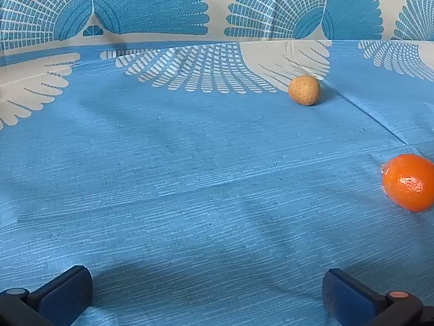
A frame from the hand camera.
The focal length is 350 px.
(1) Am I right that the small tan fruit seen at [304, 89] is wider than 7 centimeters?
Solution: no
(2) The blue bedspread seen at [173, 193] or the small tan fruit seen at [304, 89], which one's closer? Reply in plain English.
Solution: Looking at the small tan fruit seen at [304, 89] and the blue bedspread seen at [173, 193], what sits nearer the lens is the blue bedspread.
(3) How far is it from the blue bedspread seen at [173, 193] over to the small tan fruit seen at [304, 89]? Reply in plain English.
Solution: The actual distance between the blue bedspread seen at [173, 193] and the small tan fruit seen at [304, 89] is close to 15.7 centimeters.
